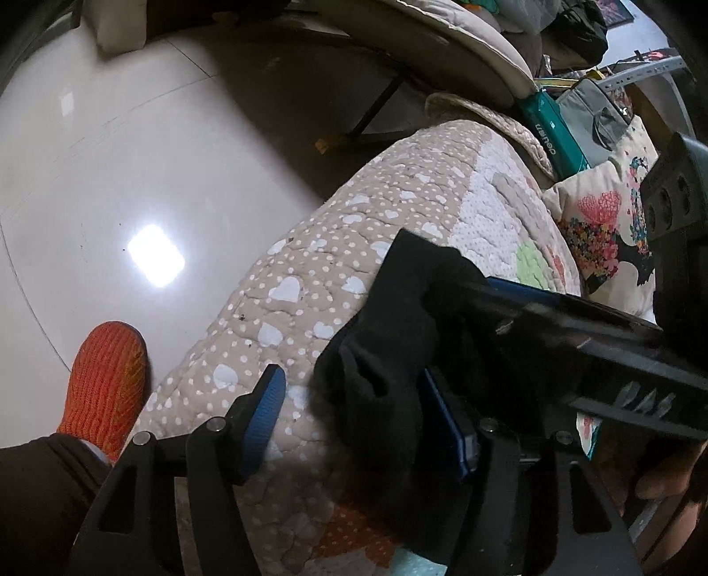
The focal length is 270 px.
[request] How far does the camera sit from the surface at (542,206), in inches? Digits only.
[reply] 11.8
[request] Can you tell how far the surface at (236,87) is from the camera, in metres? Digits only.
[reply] 0.472
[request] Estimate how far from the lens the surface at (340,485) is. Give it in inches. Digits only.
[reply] 3.8
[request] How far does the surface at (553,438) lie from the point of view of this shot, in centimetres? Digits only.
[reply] 5.8
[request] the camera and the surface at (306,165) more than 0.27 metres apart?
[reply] Yes.
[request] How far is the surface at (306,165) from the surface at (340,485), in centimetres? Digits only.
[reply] 58.2
